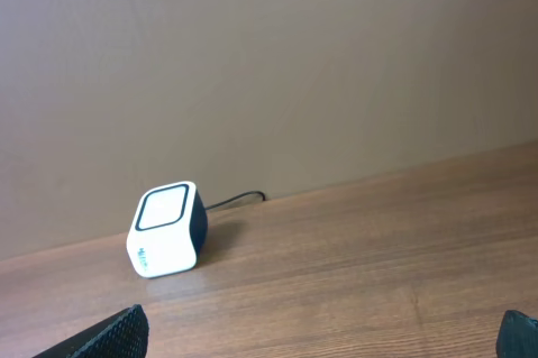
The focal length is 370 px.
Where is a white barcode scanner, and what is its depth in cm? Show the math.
Pixel: (170, 226)
Edges: (127, 239), (207, 219)
Span in the image = sqrt((207 - 127)**2 + (239 - 219)**2) = 82 px
Physical span ~ 11.2 cm
Depth = focal length * physical span / span in the image = 370 * 11.2 / 82 = 50.5 cm
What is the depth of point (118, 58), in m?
0.537
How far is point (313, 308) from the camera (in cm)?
37.4
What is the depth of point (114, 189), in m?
0.630
